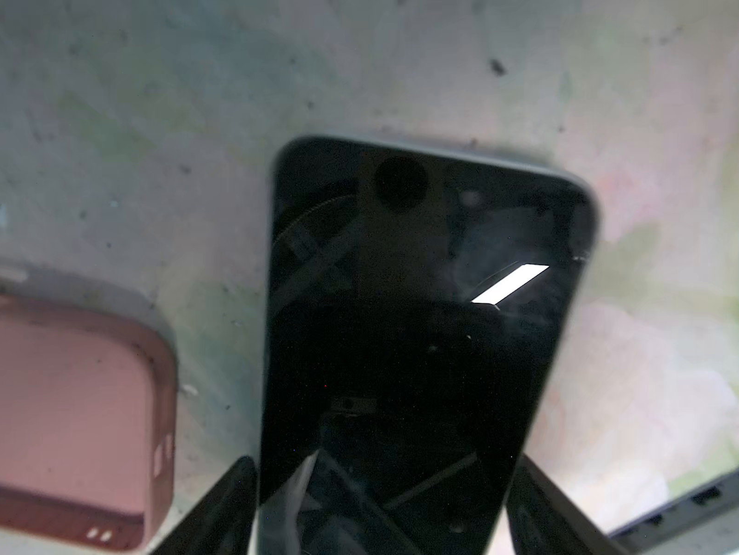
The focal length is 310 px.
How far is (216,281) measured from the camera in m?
0.084

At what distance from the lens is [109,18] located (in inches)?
2.80

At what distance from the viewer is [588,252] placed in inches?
2.97

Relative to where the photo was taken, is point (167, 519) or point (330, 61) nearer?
point (330, 61)

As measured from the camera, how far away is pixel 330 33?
0.069 meters

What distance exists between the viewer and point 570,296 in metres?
0.074

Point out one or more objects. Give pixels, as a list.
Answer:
- phone [404, 336]

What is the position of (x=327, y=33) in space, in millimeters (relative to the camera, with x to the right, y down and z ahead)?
(-9, -49, 69)

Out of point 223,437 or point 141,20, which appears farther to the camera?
point 223,437

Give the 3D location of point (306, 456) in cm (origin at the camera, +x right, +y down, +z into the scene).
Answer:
(-1.7, 4.6, 8.4)

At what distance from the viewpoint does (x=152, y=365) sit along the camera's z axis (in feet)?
0.295

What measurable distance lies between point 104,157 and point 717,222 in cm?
14.8

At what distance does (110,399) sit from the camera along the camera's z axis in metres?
0.096

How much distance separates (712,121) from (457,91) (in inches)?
2.21

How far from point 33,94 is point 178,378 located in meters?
0.073

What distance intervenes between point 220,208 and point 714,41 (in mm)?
114

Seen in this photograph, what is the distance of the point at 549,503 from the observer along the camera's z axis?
0.069m
